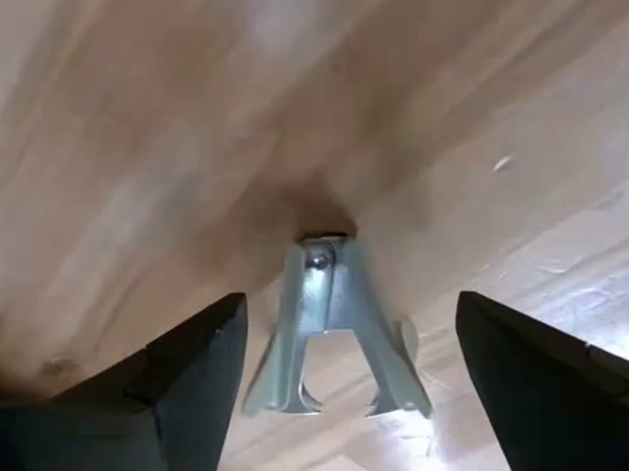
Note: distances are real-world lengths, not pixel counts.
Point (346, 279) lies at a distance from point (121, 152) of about 7.2 cm.
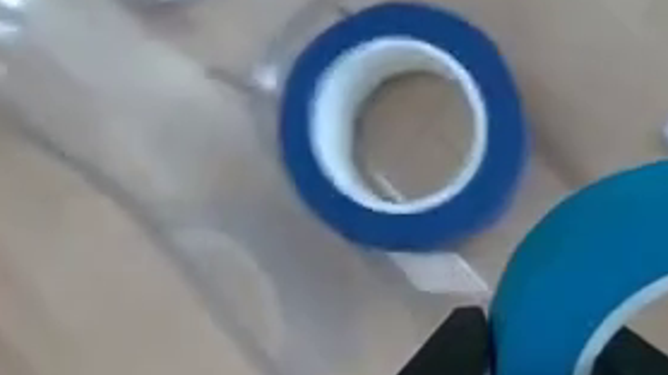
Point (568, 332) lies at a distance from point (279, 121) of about 12.6 cm.
